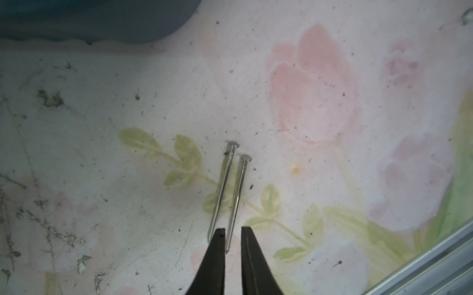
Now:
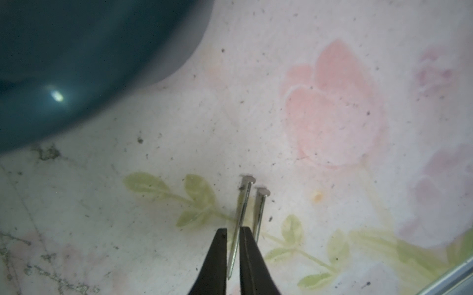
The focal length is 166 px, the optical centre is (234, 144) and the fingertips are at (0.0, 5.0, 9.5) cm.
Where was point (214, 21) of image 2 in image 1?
out of view
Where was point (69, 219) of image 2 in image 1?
[65, 167]
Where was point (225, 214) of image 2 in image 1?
[209, 177]
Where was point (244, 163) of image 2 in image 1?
[230, 129]
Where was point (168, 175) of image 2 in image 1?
[160, 134]
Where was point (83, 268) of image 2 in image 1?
[73, 217]
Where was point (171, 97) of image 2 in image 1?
[169, 60]
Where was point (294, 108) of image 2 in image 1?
[277, 82]
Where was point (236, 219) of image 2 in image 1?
[219, 183]
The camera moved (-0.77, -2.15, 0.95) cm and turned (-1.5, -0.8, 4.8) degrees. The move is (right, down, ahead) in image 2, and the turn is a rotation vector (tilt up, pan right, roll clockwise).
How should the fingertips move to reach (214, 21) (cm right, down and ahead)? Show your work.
In image 1: out of view, so can't triangulate
Depth by eye ≈ 7.6 cm
Right of the camera ≈ -0.9 cm
Down from the camera ≈ -5.3 cm
From the fingertips = (right, down, depth) − fingertips = (-0.9, -5.3, 7.6) − (0.0, 5.0, 9.5) = (-0.9, -10.3, -1.9) cm
Is that point where the fingertips would close? no
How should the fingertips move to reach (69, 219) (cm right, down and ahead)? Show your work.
In image 1: (65, 167)
Lens distortion: small
Corrected for the turn = (65, 167) rotated by (1.5, 0.8, -4.8) degrees = (73, 176)
Disparity in y = 176 − 219 = -43 px
Pixels from centre = 176 − 144 = 32 px
Depth = (focal length × move down − pixels from centre × move ahead) / disparity = (166 × (-2.15) − 32 × 0.95) / (-43) = (-356.9 − 30.4) / (-43) = -387.3 / (-43) = 9.0 cm
Right of the camera ≈ -9.0 cm
Down from the camera ≈ 3.8 cm
From the fingertips = (right, down, depth) − fingertips = (-9.0, 3.8, 9.0) − (0.0, 5.0, 9.5) = (-9.0, -1.2, -0.5) cm
Is that point where the fingertips would close? no
